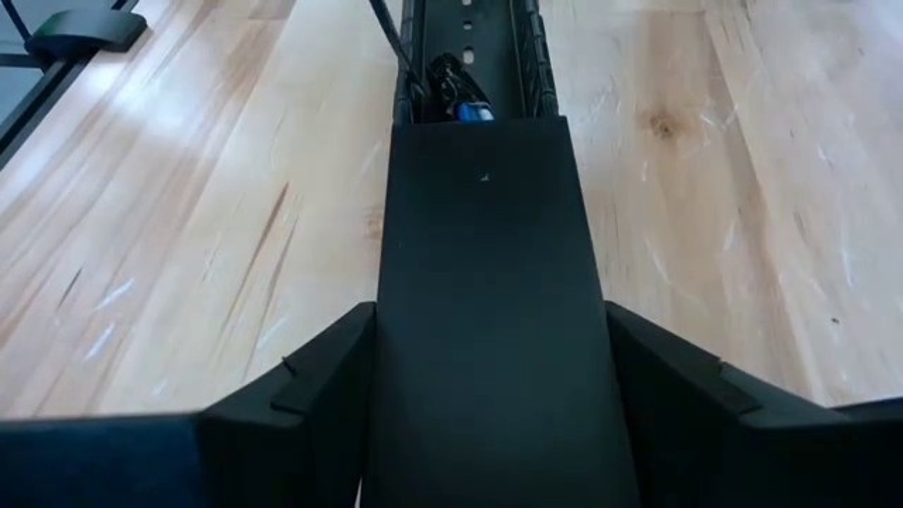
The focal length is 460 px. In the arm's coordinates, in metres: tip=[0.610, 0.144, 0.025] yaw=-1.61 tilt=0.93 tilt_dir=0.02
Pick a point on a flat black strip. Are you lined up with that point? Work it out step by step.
Flat black strip: at (486, 282)
Where the gripper would land, going straight down: (492, 332)
Error right in the image: about -0.001 m
Error up in the image: about 0.007 m
Image right, in the arm's axes = (cos(yaw), sin(yaw)) = (cos(-1.61), sin(-1.61)) = (-0.039, -0.999)
Image up, in the arm's axes = (-sin(yaw), cos(yaw)) = (0.999, -0.039)
Move = error right * image right + error up * image up = -0.001 * (-0.039, -0.999) + 0.007 * (0.999, -0.039) = (0.007, 0.001) m
New position = tip + move = (0.610, 0.144) + (0.007, 0.001) = (0.617, 0.145) m
Distance to move = sqrt(0.007^2 + 0.001^2) = 0.007 m
Lined up (within 0.02 m)? 0.007 < 0.02, so yes
